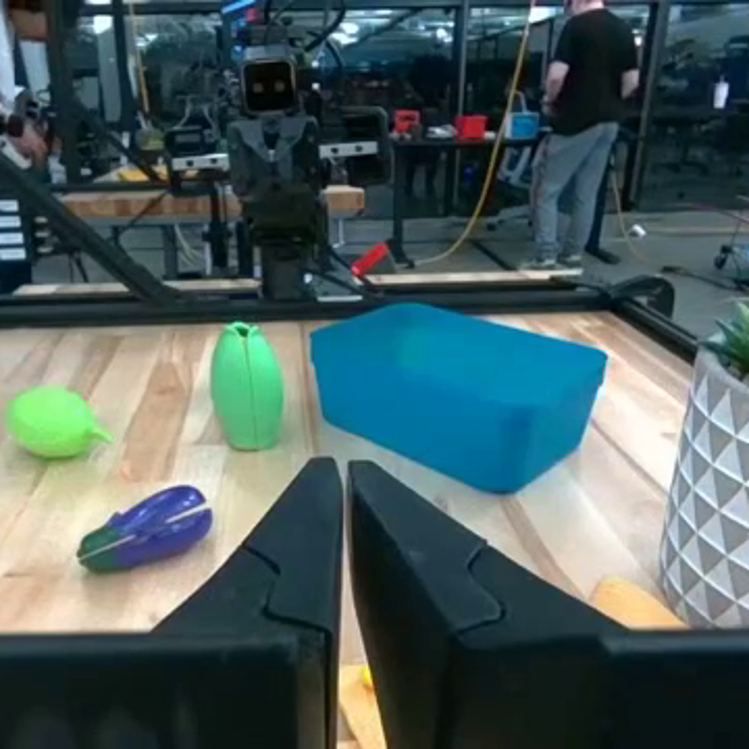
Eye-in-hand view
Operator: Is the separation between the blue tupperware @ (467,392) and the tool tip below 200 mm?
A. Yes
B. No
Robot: B.
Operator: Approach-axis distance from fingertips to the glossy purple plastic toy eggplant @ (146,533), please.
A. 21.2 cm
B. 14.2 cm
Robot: A.
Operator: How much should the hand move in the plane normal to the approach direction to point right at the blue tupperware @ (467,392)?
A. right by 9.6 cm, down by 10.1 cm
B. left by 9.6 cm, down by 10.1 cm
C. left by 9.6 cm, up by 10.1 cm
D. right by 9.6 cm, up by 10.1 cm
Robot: A.
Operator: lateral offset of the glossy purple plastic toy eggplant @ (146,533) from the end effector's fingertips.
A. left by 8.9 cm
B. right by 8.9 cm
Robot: A.
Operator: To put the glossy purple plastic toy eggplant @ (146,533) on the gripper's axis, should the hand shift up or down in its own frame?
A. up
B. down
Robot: B.
